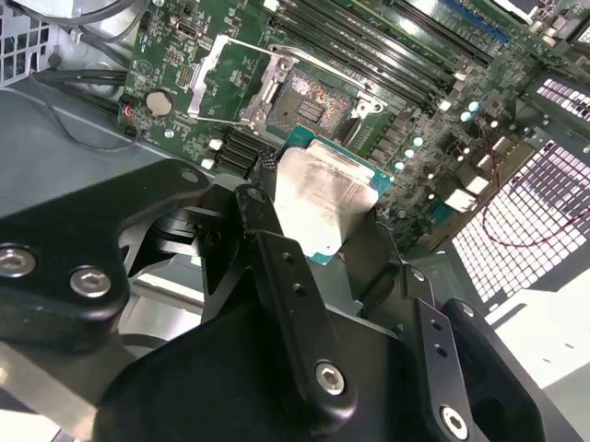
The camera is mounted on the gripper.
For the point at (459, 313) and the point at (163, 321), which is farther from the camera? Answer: The point at (163, 321)
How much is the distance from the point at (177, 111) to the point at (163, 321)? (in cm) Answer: 21.5 centimeters
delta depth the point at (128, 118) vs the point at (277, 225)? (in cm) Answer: 20.6 centimeters
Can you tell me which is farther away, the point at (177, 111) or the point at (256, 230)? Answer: The point at (177, 111)
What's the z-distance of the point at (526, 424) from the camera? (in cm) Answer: 8.3 centimeters
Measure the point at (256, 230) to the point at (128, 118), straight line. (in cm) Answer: 26.5 centimeters
